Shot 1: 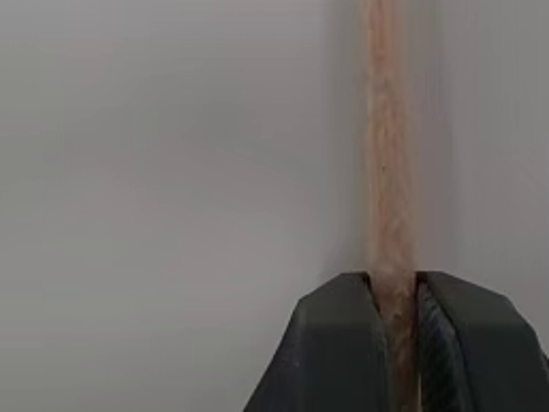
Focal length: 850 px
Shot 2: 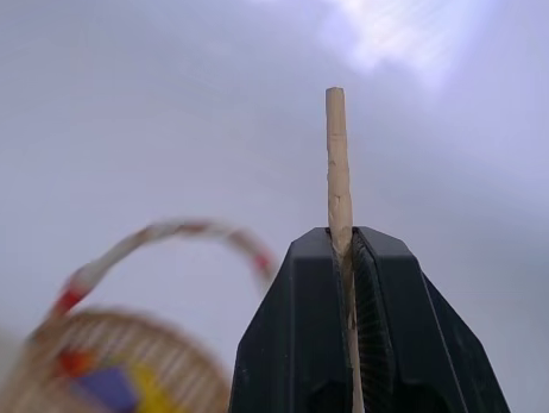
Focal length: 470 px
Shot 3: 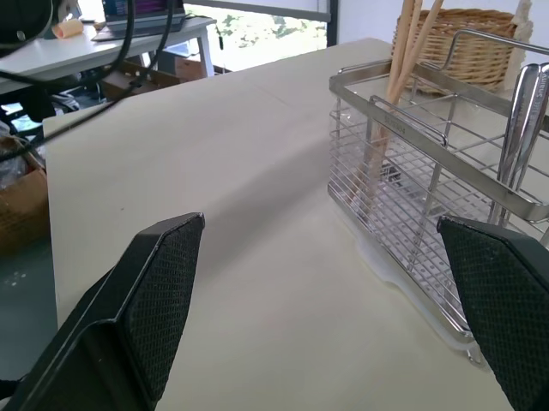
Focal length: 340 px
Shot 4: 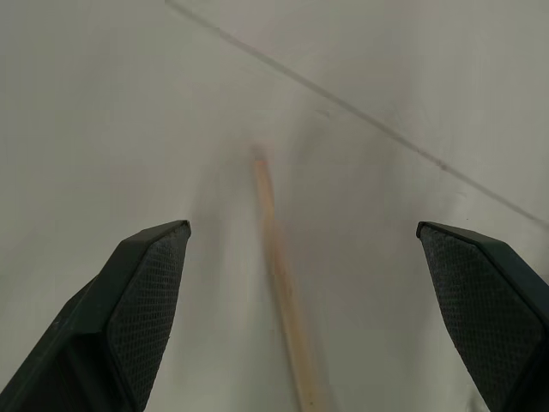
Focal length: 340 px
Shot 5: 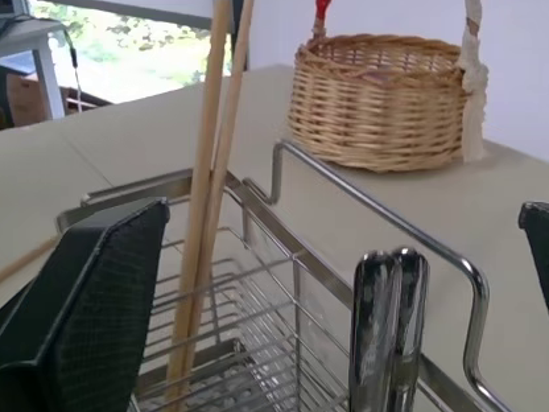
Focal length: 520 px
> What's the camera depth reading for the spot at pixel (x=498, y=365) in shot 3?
~2.9 inches
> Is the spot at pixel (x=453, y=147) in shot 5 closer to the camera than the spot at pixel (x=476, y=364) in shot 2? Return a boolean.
false
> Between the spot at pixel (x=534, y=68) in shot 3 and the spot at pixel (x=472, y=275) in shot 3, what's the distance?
~6.4 inches
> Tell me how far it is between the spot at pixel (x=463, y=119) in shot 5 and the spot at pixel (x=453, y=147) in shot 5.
~1.2 inches
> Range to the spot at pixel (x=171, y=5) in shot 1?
~4.4 inches
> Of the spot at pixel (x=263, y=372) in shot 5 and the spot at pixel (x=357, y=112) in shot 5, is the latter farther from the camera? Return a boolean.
true
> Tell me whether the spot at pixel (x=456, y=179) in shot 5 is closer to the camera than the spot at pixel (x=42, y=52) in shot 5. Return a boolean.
true
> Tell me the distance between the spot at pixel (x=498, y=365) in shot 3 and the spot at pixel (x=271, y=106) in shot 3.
~22.0 inches
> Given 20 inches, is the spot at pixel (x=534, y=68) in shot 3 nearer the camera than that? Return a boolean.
true
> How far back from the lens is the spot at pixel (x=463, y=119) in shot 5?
~21.3 inches
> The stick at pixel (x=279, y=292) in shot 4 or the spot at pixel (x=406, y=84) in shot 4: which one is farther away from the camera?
the spot at pixel (x=406, y=84) in shot 4
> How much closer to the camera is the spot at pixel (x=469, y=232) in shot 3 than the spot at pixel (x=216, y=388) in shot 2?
14.7 inches
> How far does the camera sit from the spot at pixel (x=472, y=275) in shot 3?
~3.3 inches
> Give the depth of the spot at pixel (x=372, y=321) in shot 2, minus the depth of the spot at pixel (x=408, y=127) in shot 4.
-3.2 inches
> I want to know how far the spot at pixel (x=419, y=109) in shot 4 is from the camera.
~6.1 inches
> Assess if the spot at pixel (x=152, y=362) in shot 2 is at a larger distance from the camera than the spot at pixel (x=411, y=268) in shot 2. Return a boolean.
true
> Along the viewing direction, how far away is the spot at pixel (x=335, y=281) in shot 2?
~2.7 inches
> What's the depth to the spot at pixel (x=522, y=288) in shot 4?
~2.4 inches
